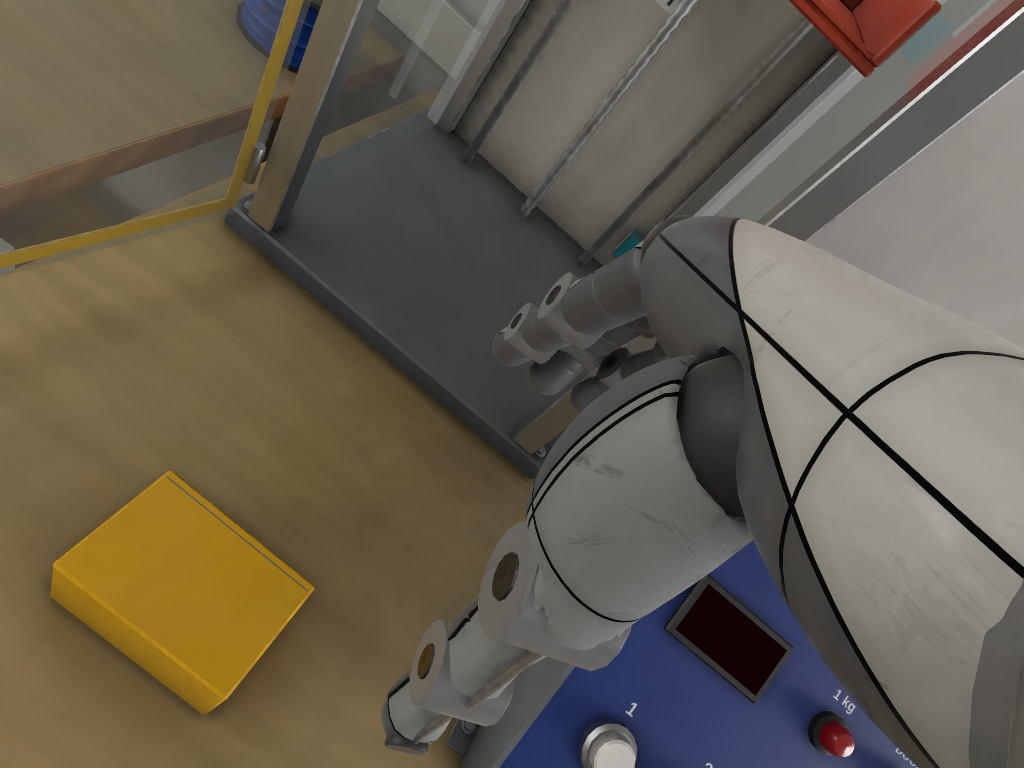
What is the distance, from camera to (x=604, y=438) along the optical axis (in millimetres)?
91

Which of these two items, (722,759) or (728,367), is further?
(722,759)

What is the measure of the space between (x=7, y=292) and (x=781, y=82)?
1.888ft

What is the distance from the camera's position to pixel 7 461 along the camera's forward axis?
0.293 m

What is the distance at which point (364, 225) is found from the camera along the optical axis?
493 millimetres

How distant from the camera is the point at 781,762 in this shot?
0.333 meters

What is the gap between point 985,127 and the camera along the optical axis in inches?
22.07

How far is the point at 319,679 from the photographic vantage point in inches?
12.53

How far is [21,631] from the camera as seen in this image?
26.4 centimetres

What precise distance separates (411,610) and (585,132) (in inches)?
17.28

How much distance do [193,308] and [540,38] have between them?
372 millimetres

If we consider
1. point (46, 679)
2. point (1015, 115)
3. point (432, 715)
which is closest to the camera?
point (432, 715)

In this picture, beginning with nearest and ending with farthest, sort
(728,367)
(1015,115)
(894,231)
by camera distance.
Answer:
1. (728,367)
2. (1015,115)
3. (894,231)

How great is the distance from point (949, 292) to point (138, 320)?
755mm

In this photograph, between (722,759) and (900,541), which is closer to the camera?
(900,541)

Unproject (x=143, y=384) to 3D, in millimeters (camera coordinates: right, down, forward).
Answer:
(-212, 0, 349)

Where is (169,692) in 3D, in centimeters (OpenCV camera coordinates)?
(-15.9, 14.3, 28.1)

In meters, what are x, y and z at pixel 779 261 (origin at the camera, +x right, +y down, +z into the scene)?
(0.041, -0.019, 0.093)

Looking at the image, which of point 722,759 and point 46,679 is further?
point 722,759

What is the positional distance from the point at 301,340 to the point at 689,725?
1.112 feet

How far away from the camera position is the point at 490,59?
1.896 ft

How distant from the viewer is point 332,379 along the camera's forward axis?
0.422 m

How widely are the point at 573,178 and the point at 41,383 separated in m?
0.489
